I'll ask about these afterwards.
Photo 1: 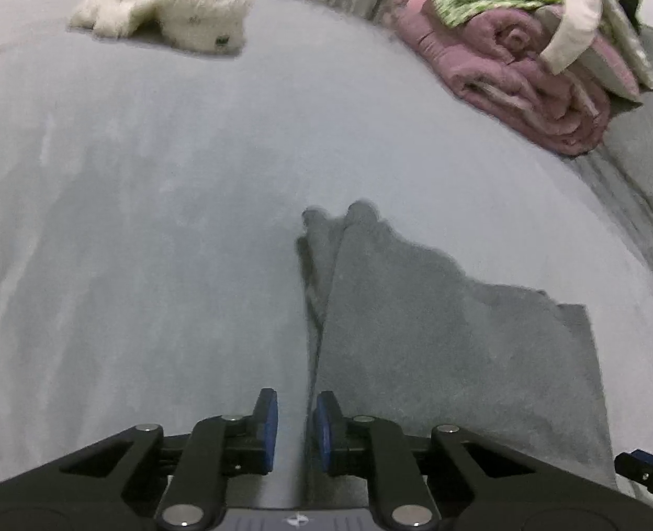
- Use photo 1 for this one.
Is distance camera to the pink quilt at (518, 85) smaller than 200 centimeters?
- yes
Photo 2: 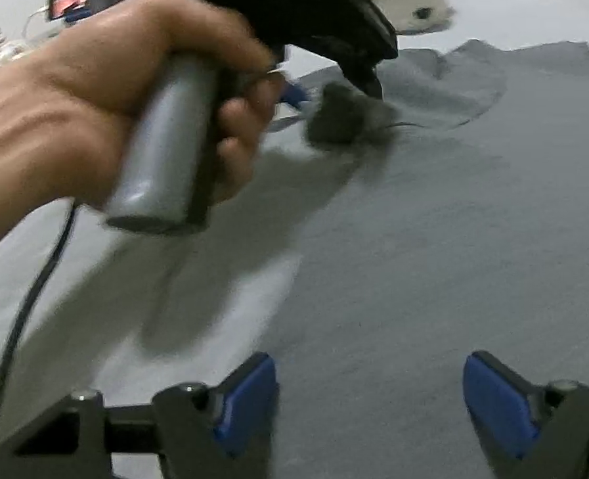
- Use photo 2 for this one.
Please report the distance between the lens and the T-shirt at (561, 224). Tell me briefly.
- 20.7 centimeters.
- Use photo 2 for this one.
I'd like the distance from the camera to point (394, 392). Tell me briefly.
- 15.7 centimeters.
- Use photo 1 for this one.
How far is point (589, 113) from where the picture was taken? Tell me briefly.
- 86.0 centimeters or so.
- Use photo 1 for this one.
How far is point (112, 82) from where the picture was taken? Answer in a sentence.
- It's 31.2 centimeters away.
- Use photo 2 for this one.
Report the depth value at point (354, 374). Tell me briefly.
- Close to 16.6 centimeters.
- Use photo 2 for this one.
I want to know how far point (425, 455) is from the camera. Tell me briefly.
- About 13.6 centimeters.
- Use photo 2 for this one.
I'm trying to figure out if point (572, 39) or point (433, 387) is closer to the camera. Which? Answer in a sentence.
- Point (433, 387) is the nearer one.
